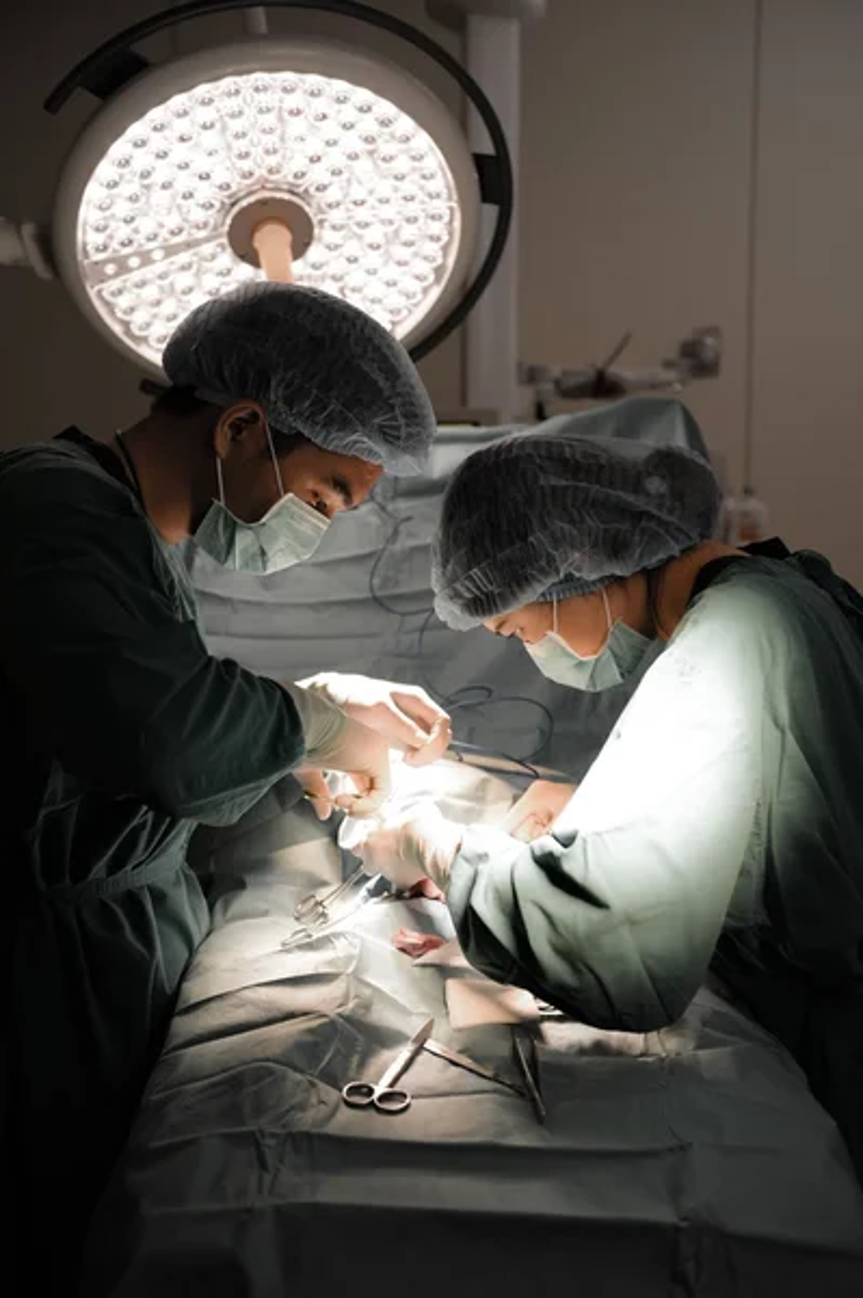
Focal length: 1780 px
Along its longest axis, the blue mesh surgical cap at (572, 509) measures 28 cm.
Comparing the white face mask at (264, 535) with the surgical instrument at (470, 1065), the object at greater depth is the white face mask.
